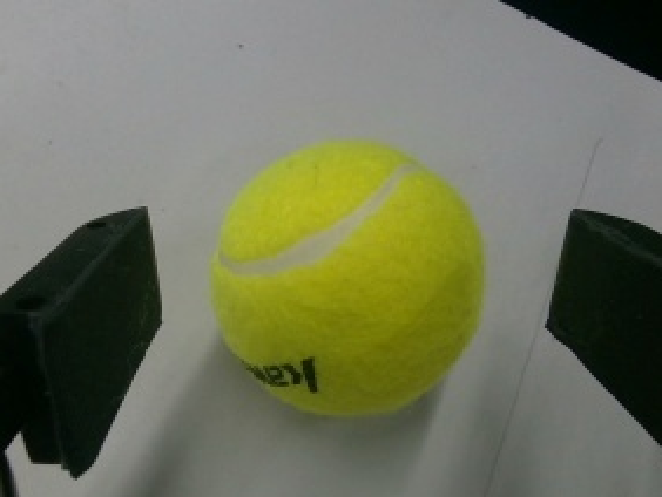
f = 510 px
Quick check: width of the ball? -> around 6.0 cm
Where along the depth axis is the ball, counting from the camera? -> around 9.7 cm
